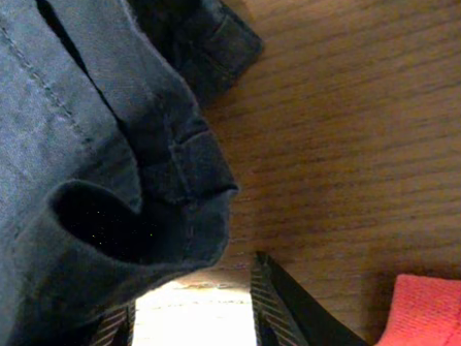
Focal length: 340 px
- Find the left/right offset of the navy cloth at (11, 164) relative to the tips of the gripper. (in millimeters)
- 61 millimeters left
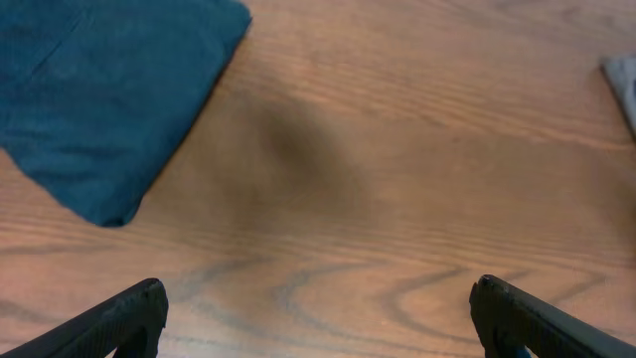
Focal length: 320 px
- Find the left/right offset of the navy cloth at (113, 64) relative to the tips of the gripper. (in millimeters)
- 216 millimeters left
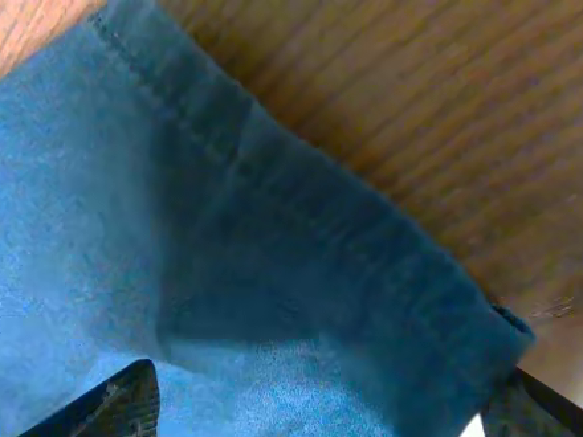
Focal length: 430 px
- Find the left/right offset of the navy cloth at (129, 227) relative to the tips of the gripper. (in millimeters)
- 48 millimeters left
